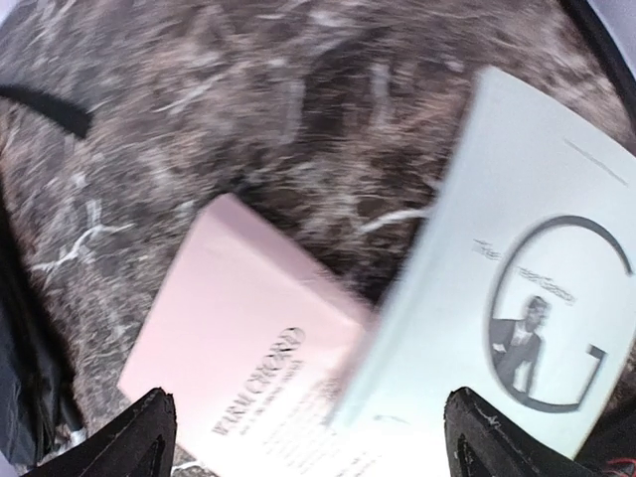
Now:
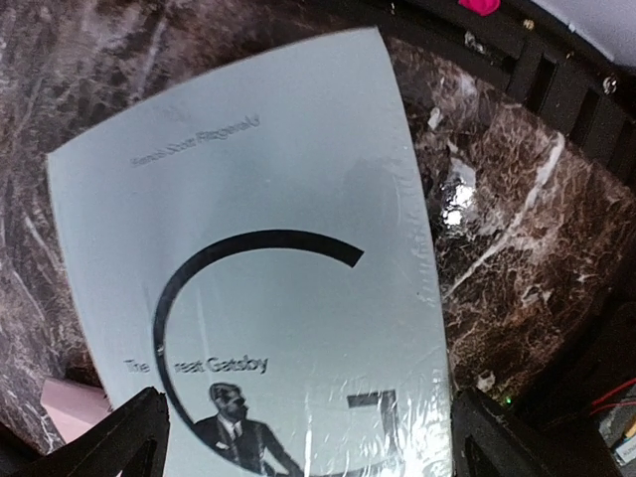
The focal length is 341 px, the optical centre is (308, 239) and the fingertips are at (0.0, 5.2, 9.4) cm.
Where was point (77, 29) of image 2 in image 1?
[538, 24]
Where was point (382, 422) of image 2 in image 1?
[591, 374]
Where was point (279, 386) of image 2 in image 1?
[568, 320]
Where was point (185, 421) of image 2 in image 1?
[487, 313]
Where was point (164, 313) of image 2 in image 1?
[540, 229]
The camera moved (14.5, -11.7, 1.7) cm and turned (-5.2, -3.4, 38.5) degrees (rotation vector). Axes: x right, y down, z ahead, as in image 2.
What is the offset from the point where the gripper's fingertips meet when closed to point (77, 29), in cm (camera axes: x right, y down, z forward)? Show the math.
Match in image 1: (538, 24)
Lens distortion: too large to triangulate
Depth ≈ 11.6 cm
Right of the camera ≈ -11.2 cm
Down from the camera ≈ -10.1 cm
From the fingertips = (right, down, depth) - fingertips = (-11.2, -10.1, 11.6) - (0.0, 5.2, 9.4) = (-11.2, -15.3, 2.2) cm
Between the fingers? no
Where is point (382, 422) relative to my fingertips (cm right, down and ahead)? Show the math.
Match in image 1: (591, 374)
Lens distortion: too large to triangulate
Depth ≈ 10.6 cm
Right of the camera ≈ 2.6 cm
Down from the camera ≈ 6.4 cm
From the fingertips = (right, down, depth) - fingertips = (2.6, 6.4, 10.6) - (0.0, 5.2, 9.4) = (2.6, 1.2, 1.2) cm
Between the fingers? maybe
